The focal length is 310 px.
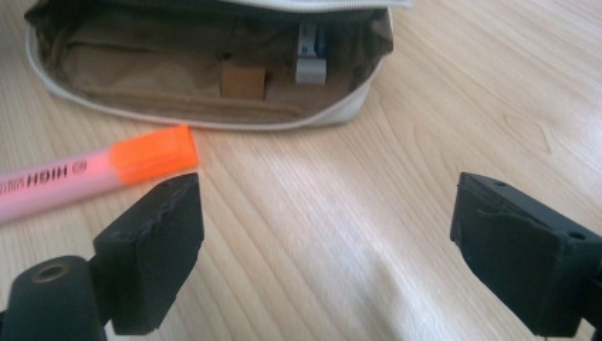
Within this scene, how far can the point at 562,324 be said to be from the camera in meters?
0.06

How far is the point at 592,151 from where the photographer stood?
17.1 centimetres

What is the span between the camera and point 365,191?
0.534 ft

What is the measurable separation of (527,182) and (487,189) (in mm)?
109

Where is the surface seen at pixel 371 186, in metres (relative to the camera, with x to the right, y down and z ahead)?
(0.038, 0.008, 0.164)

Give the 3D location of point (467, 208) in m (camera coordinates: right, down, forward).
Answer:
(0.047, 0.010, 0.086)

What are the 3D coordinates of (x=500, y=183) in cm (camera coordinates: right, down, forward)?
(5.5, 0.3, 8.3)

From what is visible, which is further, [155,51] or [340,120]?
[155,51]

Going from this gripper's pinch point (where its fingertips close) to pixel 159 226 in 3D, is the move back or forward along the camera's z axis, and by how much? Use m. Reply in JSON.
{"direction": "back", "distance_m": 0.042}

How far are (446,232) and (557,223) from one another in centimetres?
9.1

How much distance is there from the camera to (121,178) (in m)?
0.16

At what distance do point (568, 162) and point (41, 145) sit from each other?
0.988ft

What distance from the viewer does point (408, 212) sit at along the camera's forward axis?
0.16 m

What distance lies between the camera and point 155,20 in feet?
0.68

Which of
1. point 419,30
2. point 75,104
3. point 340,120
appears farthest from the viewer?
point 419,30

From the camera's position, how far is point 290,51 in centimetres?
19.8

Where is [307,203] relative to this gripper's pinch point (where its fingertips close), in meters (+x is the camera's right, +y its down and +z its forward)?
(-0.005, 0.009, 0.048)

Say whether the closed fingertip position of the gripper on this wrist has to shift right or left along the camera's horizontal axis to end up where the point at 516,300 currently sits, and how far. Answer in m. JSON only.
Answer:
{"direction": "right", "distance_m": 0.042}

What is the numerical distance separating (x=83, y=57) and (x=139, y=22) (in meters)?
0.04

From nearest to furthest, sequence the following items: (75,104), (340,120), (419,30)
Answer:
(340,120) → (75,104) → (419,30)

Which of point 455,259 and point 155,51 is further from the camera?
point 155,51

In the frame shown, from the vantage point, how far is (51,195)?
0.505 ft

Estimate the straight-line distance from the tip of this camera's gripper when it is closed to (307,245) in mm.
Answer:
47

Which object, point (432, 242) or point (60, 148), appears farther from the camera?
point (60, 148)

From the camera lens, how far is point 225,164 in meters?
0.17

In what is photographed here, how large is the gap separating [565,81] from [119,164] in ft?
0.89

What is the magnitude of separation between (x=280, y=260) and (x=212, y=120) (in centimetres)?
8.8
